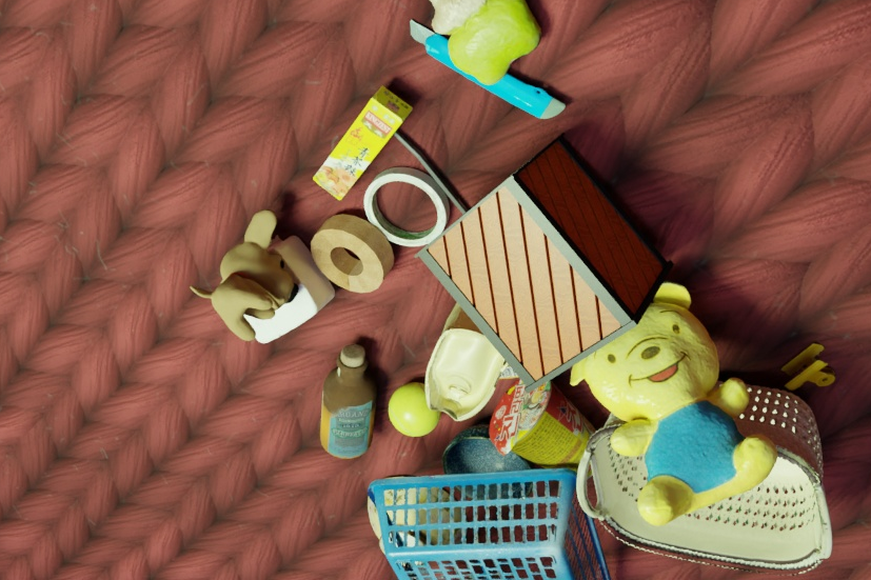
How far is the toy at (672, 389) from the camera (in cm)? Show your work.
Opposite edges: (658, 287), (760, 483)
Physical size: about 21.3 cm
Apparent size = sqrt((760 - 658)^2 + (483 - 287)^2) = 221 px
Focal length: about 970 px
Depth = focal length * physical size / apparent size = 970 * 21.3 / 221 = 93.5 cm
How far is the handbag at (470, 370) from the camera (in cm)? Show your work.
Opposite edges: (473, 322), (429, 407)
Physical size: about 10.6 cm
Apparent size = sqrt((473 - 429)^2 + (407 - 322)^2) = 96 px
Depth = focal length * physical size / apparent size = 970 * 10.6 / 96 = 107.1 cm
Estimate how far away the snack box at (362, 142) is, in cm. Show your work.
Opposite edges: (397, 95), (326, 191)
Physical size: about 12.7 cm
Apparent size = sqrt((397 - 326)^2 + (191 - 95)^2) = 119 px
Depth = focal length * physical size / apparent size = 970 * 12.7 / 119 = 103.5 cm
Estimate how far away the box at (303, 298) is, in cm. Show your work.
Opposite edges: (244, 319), (319, 268)
Physical size: about 10.8 cm
Apparent size = sqrt((319 - 244)^2 + (319 - 268)^2) = 91 px
Depth = focal length * physical size / apparent size = 970 * 10.8 / 91 = 115.1 cm
